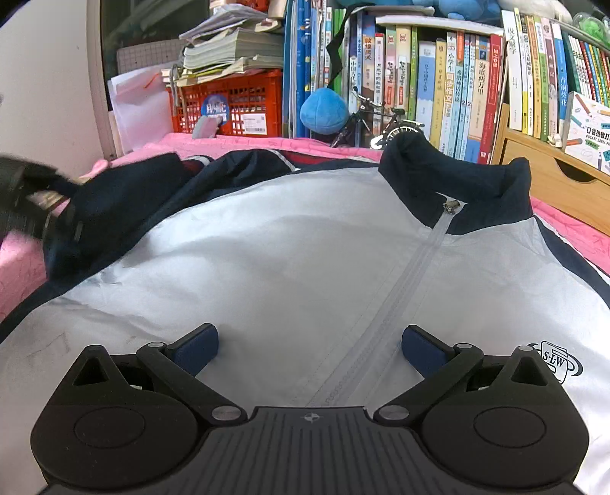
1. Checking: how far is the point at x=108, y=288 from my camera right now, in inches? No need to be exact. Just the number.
7
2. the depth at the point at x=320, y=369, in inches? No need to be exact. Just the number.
5
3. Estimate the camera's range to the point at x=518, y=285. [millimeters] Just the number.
168
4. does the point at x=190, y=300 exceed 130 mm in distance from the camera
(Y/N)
Y
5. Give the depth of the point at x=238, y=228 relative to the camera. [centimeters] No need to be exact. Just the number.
22
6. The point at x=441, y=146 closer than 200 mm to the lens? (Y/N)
N
